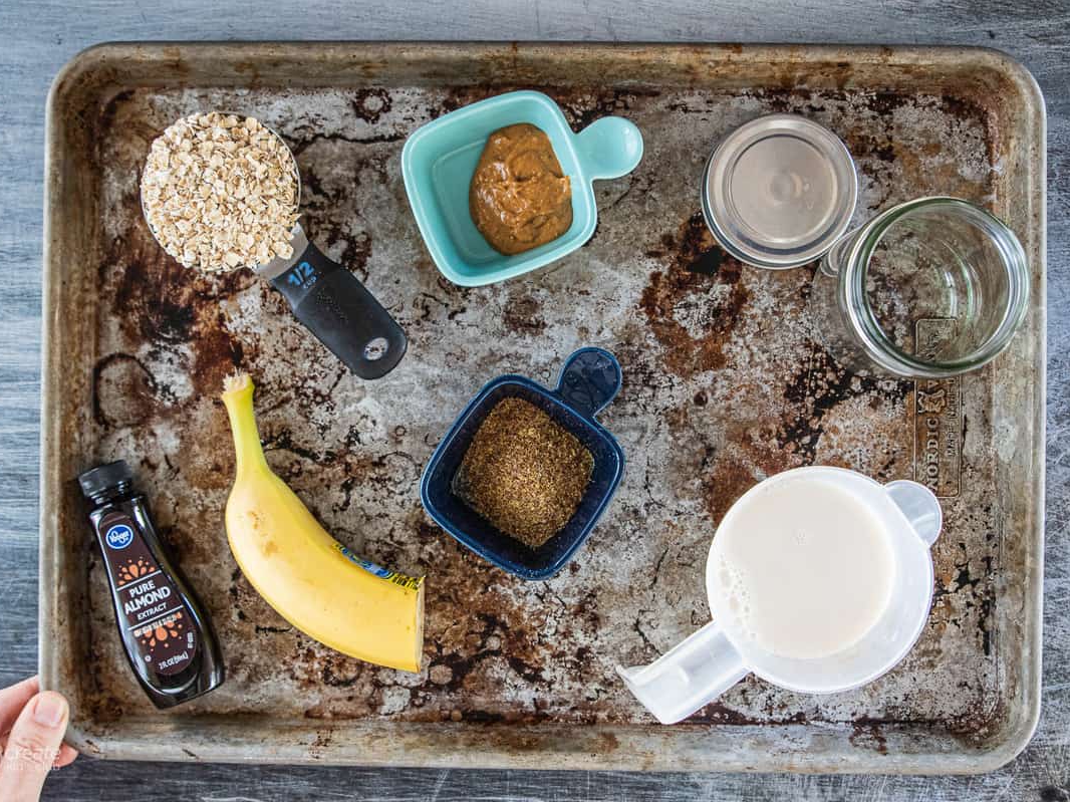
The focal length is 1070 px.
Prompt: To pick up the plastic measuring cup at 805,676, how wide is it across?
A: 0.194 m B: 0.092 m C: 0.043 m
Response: B

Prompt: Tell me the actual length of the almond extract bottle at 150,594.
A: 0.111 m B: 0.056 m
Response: A

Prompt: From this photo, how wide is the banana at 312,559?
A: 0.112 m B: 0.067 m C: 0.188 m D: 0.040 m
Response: D

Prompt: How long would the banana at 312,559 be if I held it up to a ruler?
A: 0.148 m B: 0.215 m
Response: A

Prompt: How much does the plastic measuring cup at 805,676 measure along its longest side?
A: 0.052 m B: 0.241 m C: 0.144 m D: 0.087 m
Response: C

